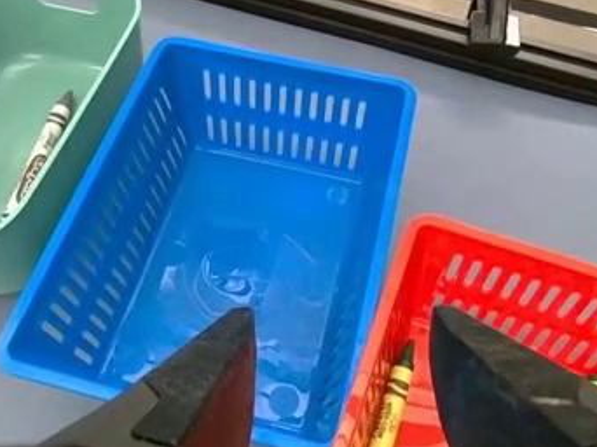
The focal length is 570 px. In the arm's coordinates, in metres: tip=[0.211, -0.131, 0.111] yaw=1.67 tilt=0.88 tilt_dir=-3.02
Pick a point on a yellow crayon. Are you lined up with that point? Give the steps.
Yellow crayon: pixel (383, 437)
Spot straight below the gripper: (338, 414)
Gap right in the picture ≈ 0.018 m
Gap up in the picture ≈ 0.002 m
Picture right, in the arm's axes = (cos(yaw), sin(yaw)) = (cos(1.67), sin(1.67)) = (-0.099, 0.995)
Picture up, in the arm's axes = (-sin(yaw), cos(yaw)) = (-0.995, -0.099)
Move = gap right × picture right + gap up × picture up = 0.018 × (-0.099, 0.995) + 0.002 × (-0.995, -0.099) = (-0.004, 0.018) m
Goal = tip + move = (0.211, -0.131) + (-0.004, 0.018) = (0.207, -0.113) m
Distance to move = √((-0.004)² + 0.018²) = 0.018 m
Lined up (within 0.02 m)? 0.018 < 0.02, so yes
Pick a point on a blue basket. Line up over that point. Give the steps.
Blue basket: pixel (219, 233)
Spot straight below the gripper: (338, 414)
Gap right in the picture ≈ -0.050 m
Gap up in the picture ≈ 0.093 m
Picture right, in the arm's axes = (cos(yaw), sin(yaw)) = (cos(1.67), sin(1.67)) = (-0.099, 0.995)
Picture up, in the arm's axes = (-sin(yaw), cos(yaw)) = (-0.995, -0.099)
Move = gap right × picture right + gap up × picture up = -0.050 × (-0.099, 0.995) + 0.093 × (-0.995, -0.099) = (-0.088, -0.059) m
Goal = tip + move = (0.211, -0.131) + (-0.088, -0.059) = (0.123, -0.190) m
Distance to move = √((-0.088)² + (-0.059)²) = 0.106 m
Lined up before the move (within 0.02 m)? 0.106 ≥ 0.02, so no
